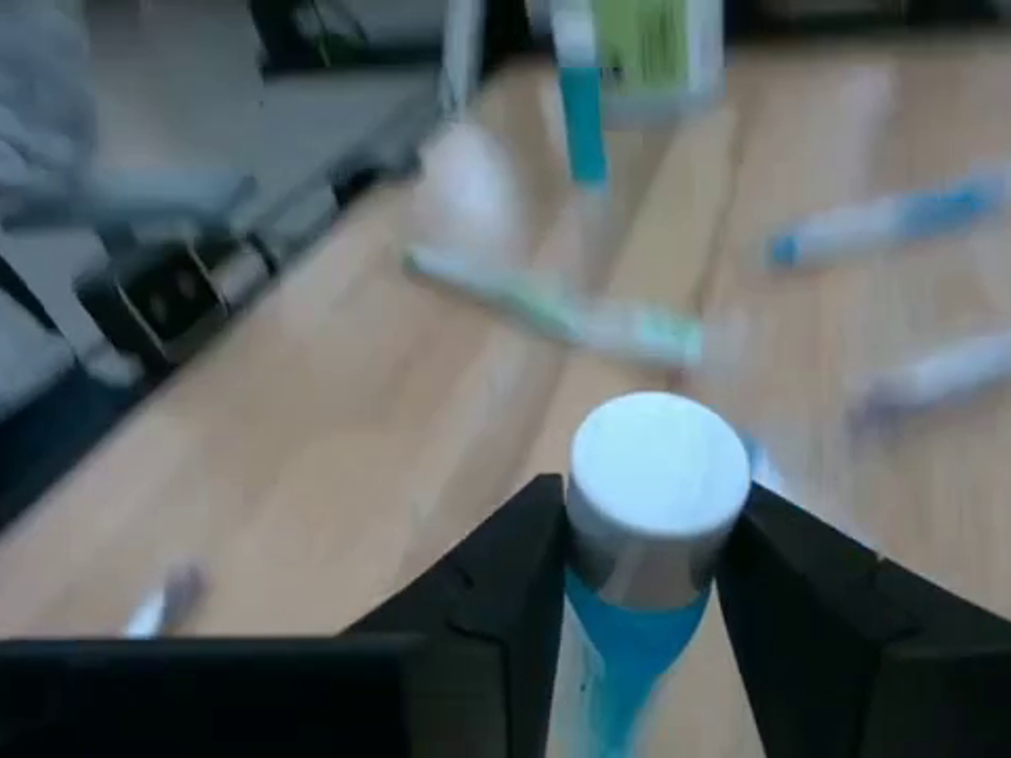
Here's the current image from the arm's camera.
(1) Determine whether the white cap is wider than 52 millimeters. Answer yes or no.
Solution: No.
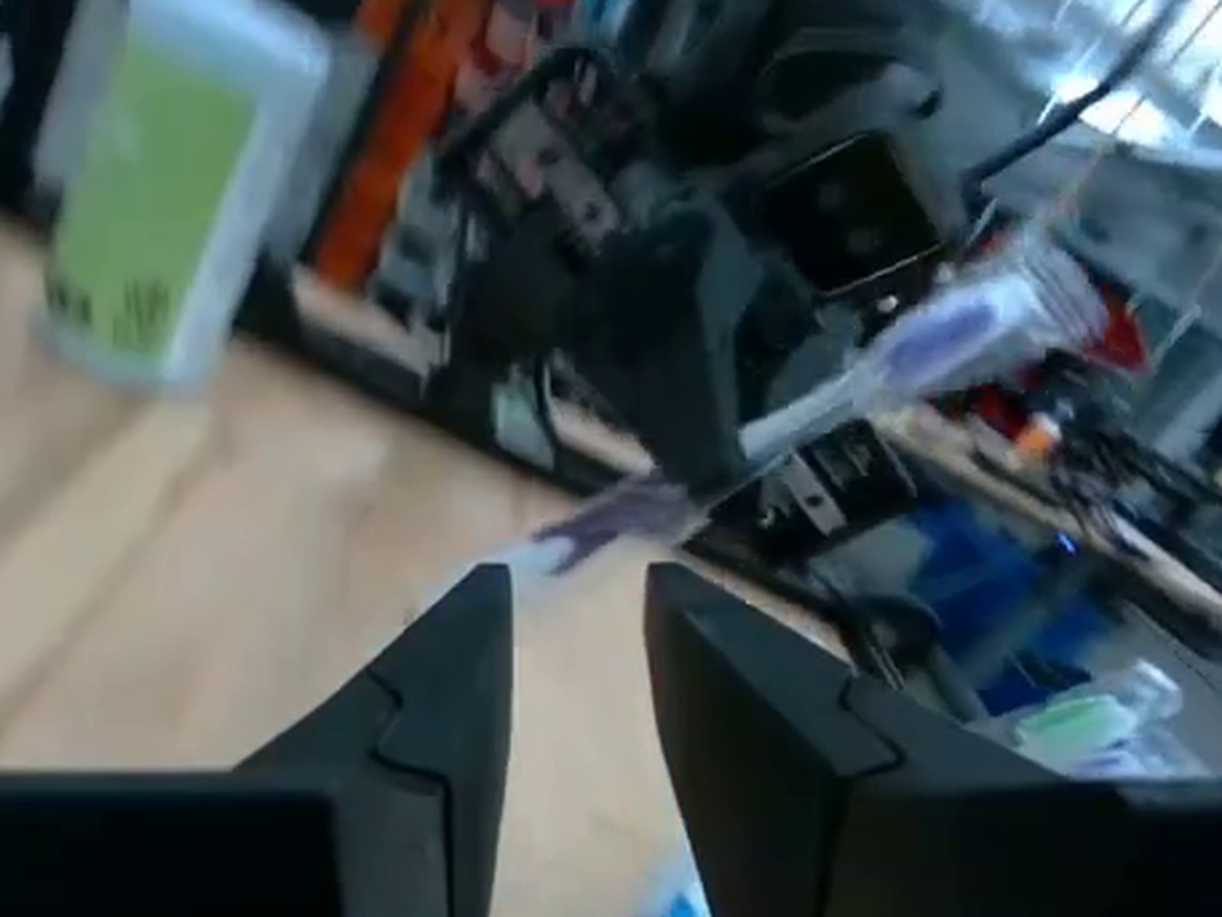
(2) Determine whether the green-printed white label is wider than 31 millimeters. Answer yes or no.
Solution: Yes.
